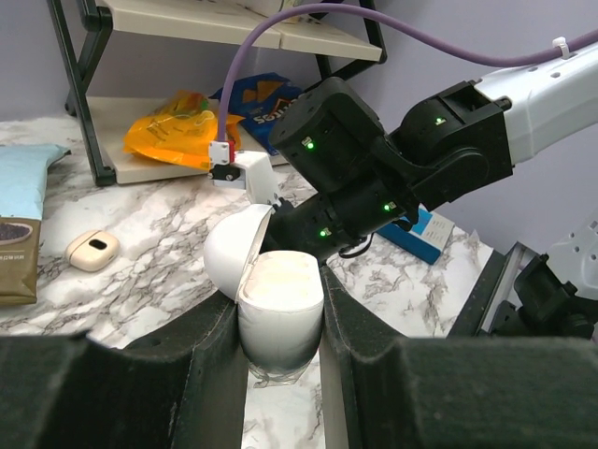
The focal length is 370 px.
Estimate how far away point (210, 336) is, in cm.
8.0
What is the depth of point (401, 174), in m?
0.271
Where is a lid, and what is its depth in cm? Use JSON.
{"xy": [234, 243], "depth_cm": 10.1}
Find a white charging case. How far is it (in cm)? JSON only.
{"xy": [275, 285], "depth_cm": 10.4}
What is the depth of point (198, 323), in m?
0.088
